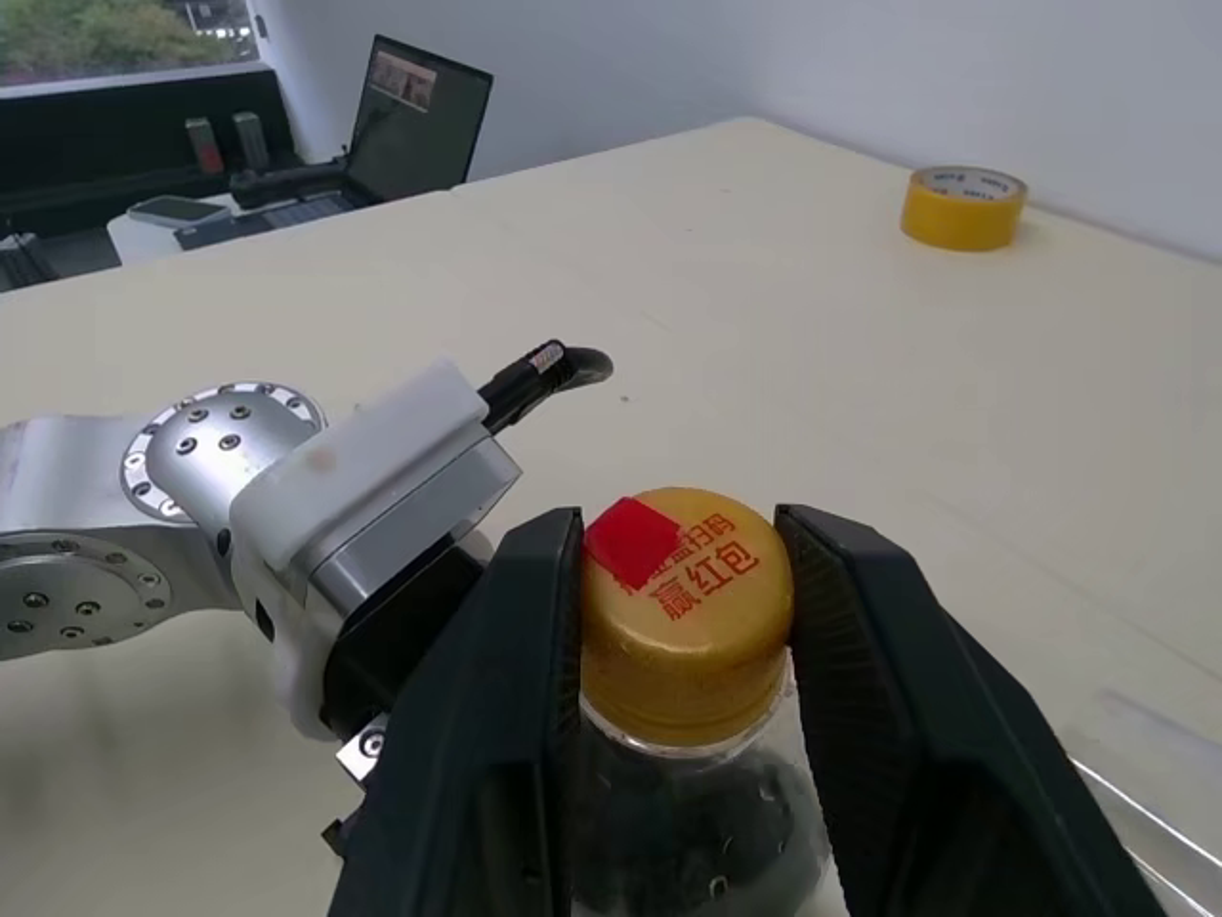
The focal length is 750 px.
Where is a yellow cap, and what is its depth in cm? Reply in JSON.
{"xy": [680, 650], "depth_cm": 8.3}
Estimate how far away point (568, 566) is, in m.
0.08
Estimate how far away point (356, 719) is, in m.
0.16
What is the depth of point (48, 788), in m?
0.25
